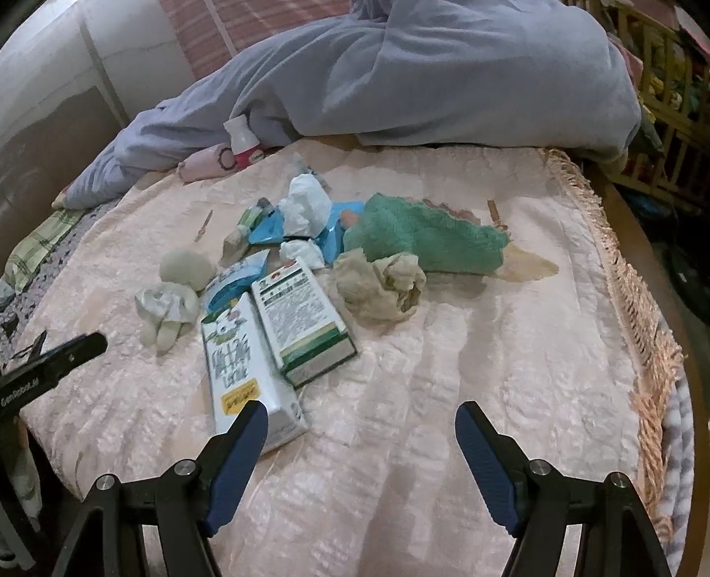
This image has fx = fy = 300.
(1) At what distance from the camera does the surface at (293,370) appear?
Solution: Around 7.0 inches.
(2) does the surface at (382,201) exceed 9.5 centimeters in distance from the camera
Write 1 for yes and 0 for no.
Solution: 1
